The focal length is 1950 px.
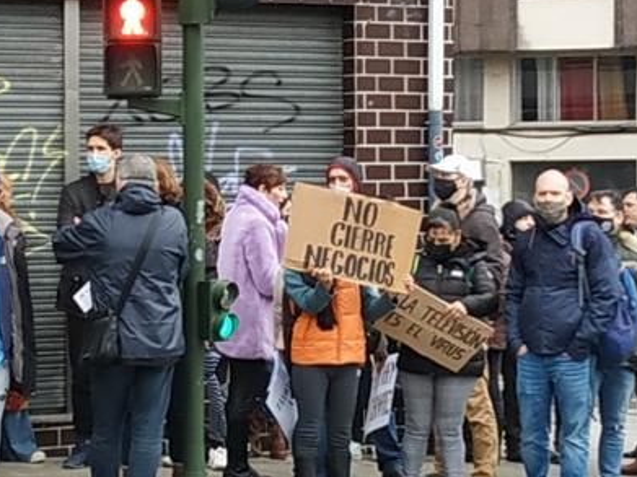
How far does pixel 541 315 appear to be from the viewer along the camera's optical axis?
10.5m

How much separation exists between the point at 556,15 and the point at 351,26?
27523mm

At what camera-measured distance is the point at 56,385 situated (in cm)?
1328

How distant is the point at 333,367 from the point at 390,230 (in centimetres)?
78

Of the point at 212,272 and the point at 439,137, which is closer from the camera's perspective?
the point at 212,272

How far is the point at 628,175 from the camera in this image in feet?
133

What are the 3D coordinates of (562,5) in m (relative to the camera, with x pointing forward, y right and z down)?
(40.86, 5.11, -4.87)

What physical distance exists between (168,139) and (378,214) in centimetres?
374

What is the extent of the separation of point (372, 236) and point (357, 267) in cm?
19

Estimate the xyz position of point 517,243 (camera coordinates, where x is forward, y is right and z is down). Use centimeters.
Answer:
(1068, 108, 3)

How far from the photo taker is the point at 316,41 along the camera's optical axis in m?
14.1

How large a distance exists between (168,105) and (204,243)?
29.2 inches

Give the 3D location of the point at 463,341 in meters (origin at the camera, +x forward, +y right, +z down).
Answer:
(10.74, 0.80, 0.56)

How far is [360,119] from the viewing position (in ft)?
45.9

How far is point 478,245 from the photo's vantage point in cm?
1116

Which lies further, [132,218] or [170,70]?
[170,70]

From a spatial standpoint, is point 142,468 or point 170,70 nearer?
point 142,468

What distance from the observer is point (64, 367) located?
13.3 metres

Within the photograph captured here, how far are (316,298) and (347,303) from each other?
25 cm

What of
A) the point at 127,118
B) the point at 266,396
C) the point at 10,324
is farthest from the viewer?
the point at 127,118

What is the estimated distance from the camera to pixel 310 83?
46.1 ft

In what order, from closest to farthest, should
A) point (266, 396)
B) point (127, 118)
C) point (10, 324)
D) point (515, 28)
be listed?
point (10, 324) → point (266, 396) → point (127, 118) → point (515, 28)

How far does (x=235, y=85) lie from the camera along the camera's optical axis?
45.3 ft
